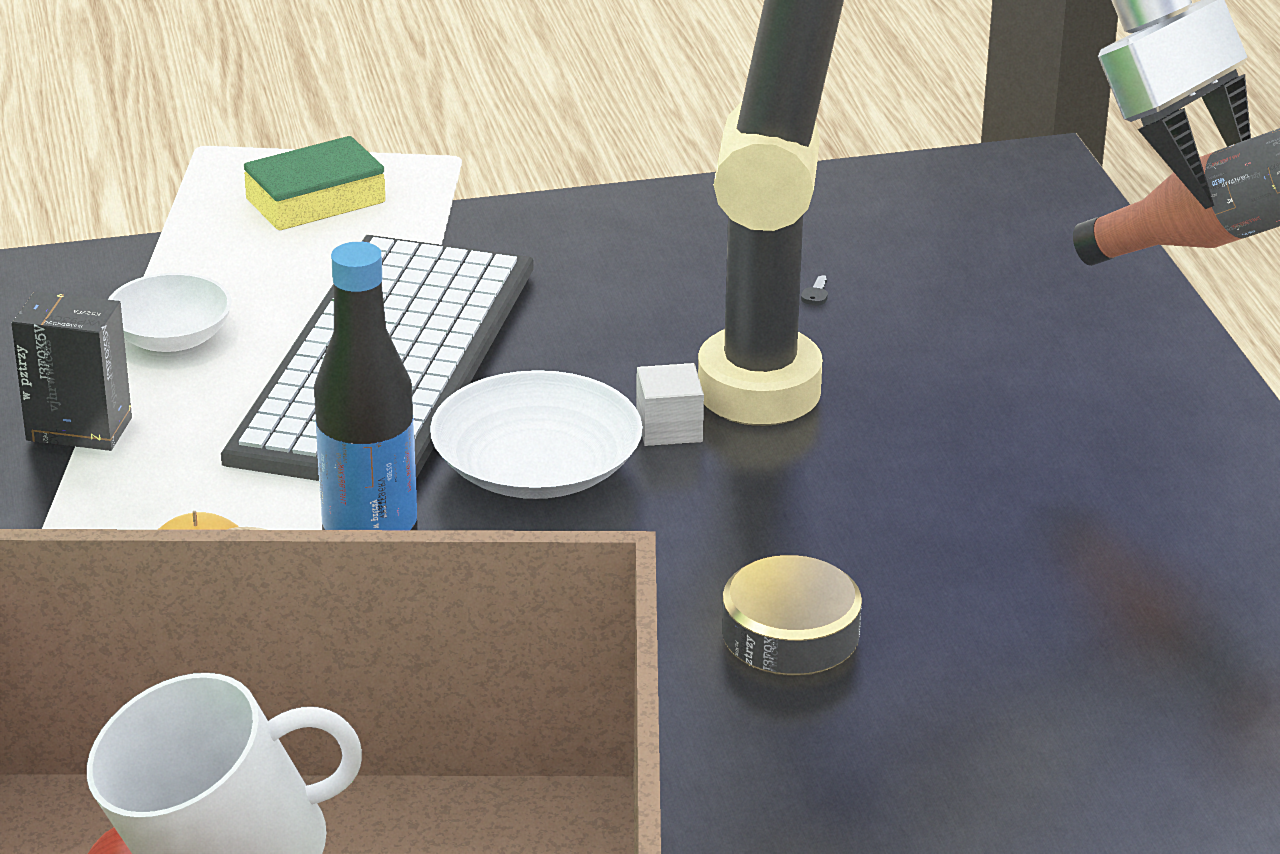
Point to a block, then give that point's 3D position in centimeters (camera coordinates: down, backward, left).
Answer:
[670,404], at (-1.5, -203.0, -2.0)

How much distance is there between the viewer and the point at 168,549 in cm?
166.4

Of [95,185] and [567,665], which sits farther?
[95,185]

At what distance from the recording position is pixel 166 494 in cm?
199.0

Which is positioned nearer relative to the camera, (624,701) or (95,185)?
(624,701)

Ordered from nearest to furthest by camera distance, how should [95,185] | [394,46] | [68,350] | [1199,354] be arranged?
[68,350], [1199,354], [95,185], [394,46]

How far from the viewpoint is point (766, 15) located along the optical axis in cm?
192.9

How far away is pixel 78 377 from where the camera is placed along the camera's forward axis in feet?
6.571

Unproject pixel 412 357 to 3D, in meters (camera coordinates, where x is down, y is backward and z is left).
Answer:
(-0.048, -2.102, 0.158)

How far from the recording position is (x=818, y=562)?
1.878 meters

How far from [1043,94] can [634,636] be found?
6.721 ft

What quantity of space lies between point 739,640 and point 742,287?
0.295m

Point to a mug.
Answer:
[194, 754]

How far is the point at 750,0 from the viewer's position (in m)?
4.334

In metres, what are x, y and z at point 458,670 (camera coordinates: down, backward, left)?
(0.138, -1.711, 0.103)

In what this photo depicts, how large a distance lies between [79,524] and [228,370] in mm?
202

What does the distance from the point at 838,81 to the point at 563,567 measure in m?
2.532

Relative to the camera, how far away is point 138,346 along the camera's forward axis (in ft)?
6.974

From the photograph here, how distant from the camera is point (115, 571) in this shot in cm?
167.2
